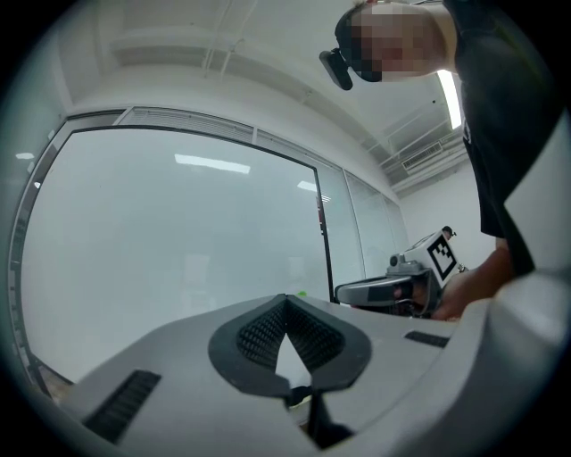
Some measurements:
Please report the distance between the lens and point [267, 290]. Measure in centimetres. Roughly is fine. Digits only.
36

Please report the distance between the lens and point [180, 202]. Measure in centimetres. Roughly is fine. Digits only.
31

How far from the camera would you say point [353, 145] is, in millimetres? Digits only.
2110

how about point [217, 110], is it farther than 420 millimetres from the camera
yep

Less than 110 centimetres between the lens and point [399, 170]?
nope

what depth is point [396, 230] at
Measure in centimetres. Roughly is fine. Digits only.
204

